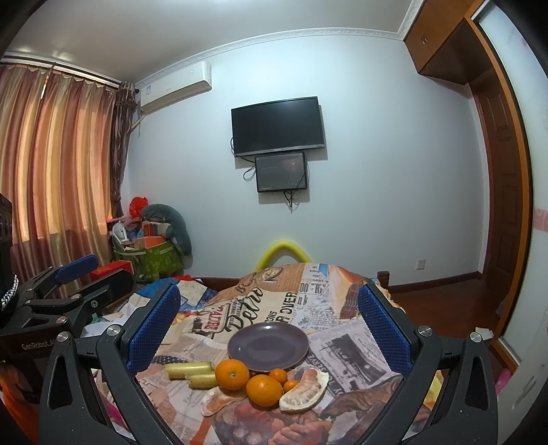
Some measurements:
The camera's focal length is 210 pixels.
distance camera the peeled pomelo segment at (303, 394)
28.3 cm

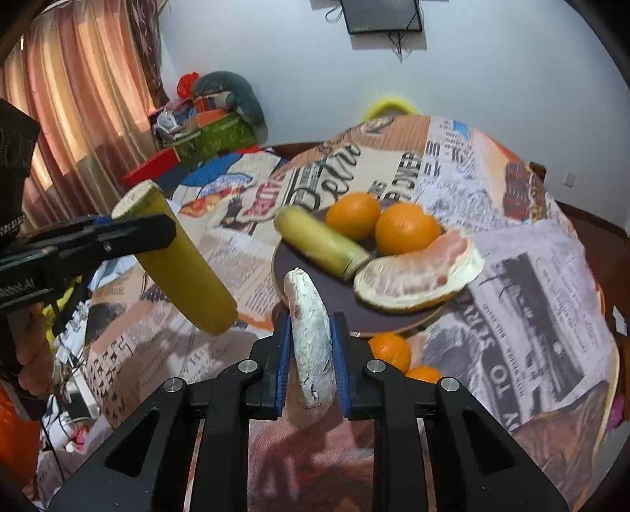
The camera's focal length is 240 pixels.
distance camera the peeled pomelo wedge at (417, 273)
18.7 cm

